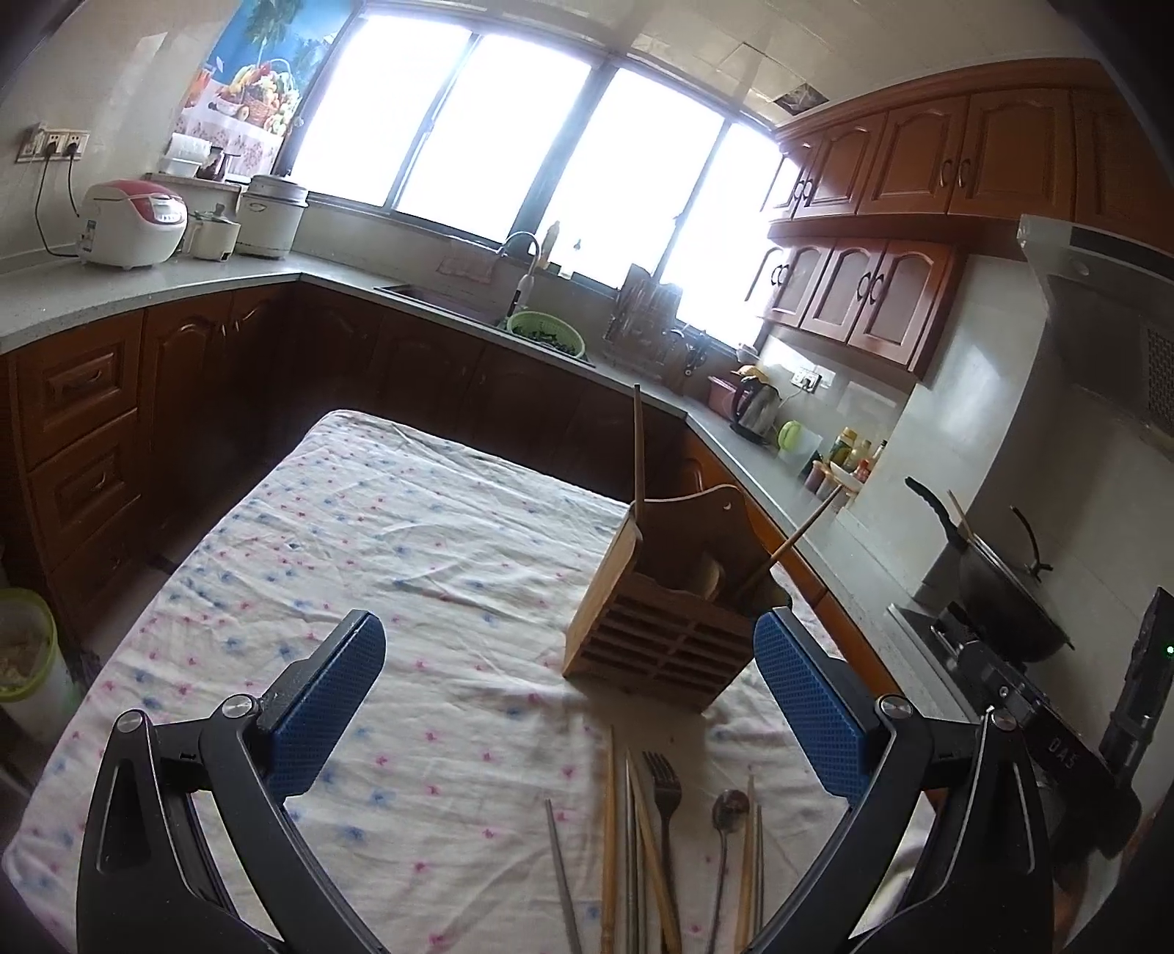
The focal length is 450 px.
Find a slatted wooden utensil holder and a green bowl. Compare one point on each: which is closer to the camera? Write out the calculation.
Slatted wooden utensil holder: at (662, 624), depth ≈ 32.6 cm
Green bowl: at (548, 329), depth ≈ 173.3 cm
Depths: 32.6 < 173.3
Closer: slatted wooden utensil holder
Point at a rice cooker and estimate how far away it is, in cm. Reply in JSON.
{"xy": [271, 210], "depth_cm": 111.2}
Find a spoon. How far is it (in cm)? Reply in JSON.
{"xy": [731, 806], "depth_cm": 25.7}
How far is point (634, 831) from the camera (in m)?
0.23
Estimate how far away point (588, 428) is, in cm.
152.1
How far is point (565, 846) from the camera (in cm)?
21.2
